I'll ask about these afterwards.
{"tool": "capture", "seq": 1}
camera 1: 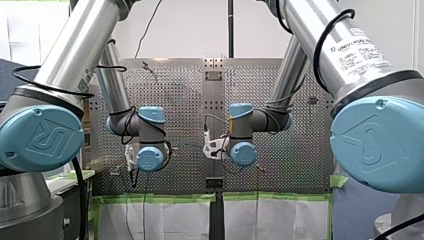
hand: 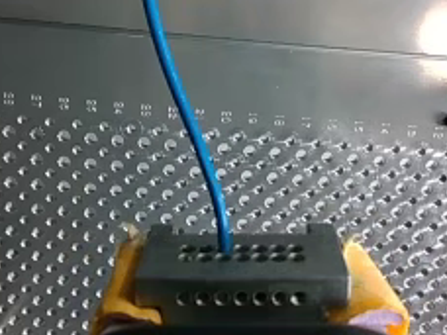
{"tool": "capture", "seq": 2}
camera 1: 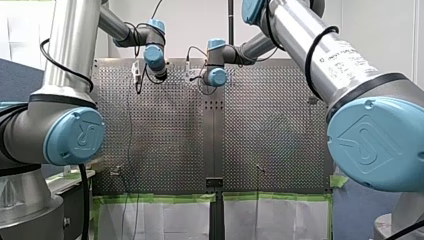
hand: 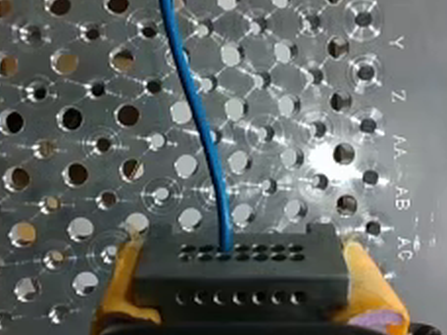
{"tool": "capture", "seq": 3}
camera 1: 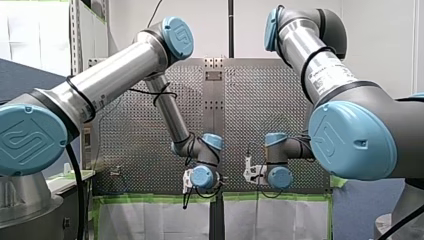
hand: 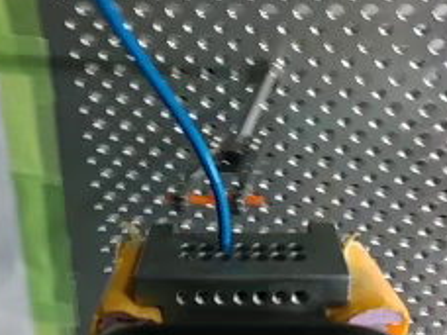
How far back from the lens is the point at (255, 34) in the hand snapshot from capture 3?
36.9 cm.
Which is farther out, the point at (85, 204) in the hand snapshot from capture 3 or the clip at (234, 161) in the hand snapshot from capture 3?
The point at (85, 204) in the hand snapshot from capture 3.
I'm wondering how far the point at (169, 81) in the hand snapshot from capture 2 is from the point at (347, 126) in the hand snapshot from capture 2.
6.9 cm.
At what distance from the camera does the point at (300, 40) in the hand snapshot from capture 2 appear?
22.0 cm.
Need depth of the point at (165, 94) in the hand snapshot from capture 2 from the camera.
21.5 cm.
